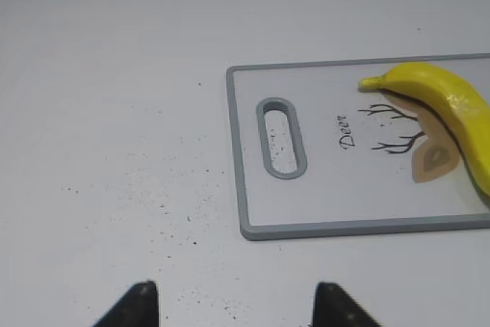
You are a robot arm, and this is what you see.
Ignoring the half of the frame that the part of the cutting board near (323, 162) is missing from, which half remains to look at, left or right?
right
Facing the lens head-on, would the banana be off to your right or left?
left
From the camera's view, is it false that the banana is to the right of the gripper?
no
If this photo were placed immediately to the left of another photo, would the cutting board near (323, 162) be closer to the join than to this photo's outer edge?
yes
